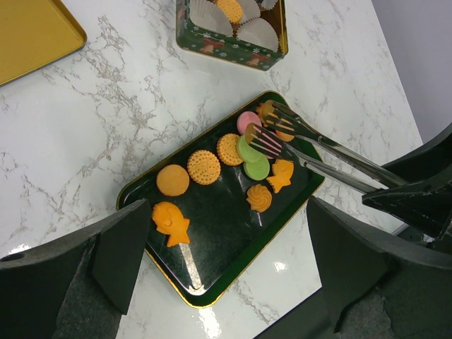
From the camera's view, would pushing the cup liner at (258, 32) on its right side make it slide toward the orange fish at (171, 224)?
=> yes
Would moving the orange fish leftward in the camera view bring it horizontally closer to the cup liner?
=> no
